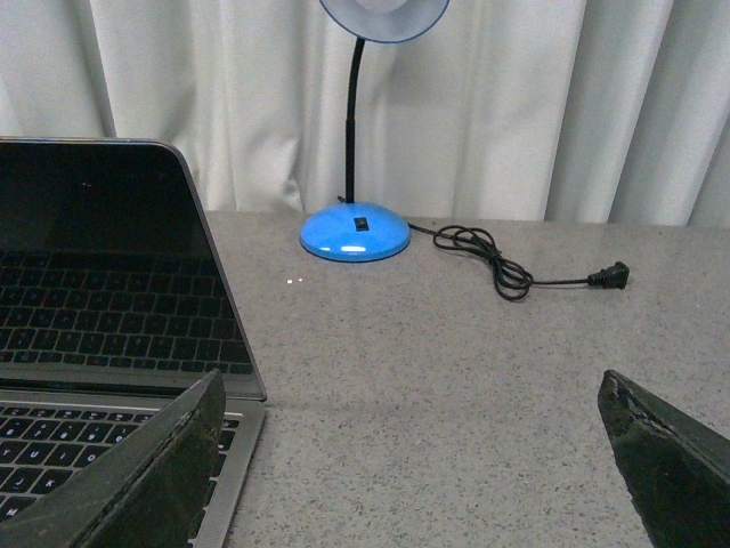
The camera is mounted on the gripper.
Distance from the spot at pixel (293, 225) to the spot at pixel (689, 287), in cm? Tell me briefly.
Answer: approx 47.7 cm
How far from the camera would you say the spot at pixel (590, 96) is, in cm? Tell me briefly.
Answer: Roughly 57.5 cm from the viewpoint.
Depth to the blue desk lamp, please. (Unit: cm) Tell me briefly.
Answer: The blue desk lamp sits about 54.1 cm away.
